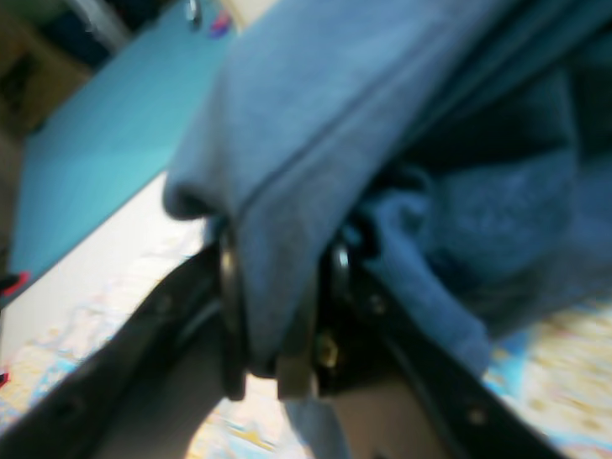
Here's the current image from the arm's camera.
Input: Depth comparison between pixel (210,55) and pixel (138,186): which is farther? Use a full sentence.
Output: Between pixel (210,55) and pixel (138,186), the greater distance from the camera belongs to pixel (210,55).
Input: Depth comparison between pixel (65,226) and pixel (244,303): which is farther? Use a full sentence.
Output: Between pixel (65,226) and pixel (244,303), the greater distance from the camera belongs to pixel (65,226).
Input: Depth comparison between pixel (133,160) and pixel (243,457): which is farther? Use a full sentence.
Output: Between pixel (133,160) and pixel (243,457), the greater distance from the camera belongs to pixel (133,160).
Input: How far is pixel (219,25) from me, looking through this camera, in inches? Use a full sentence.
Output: Along the camera's viewing axis, pixel (219,25) is 40.7 inches out.
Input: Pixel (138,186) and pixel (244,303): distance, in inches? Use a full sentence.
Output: The distance from pixel (138,186) to pixel (244,303) is 31.2 inches.
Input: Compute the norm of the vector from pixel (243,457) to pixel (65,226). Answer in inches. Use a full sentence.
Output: A straight line from pixel (243,457) to pixel (65,226) would be 26.7 inches long.
